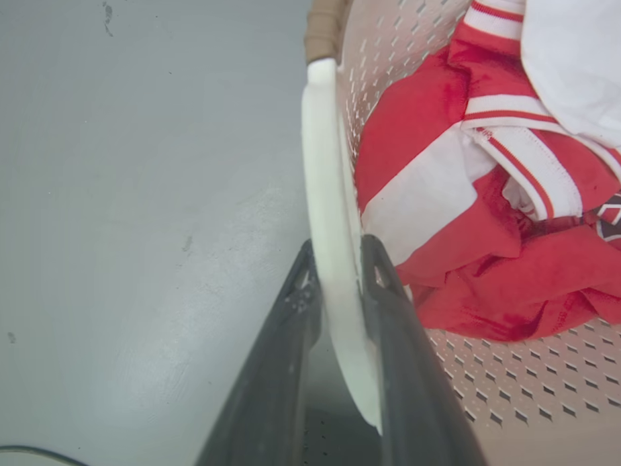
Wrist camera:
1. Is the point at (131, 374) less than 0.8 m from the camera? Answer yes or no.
Yes
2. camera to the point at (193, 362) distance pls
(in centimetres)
43.6 cm from the camera.
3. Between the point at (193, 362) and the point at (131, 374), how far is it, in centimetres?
They're about 7.9 cm apart.
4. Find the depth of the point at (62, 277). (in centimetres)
Approximately 43.5 cm.
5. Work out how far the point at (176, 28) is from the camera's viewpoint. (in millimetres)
Looks like 404 mm.
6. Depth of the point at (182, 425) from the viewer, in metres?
Around 0.441 m.
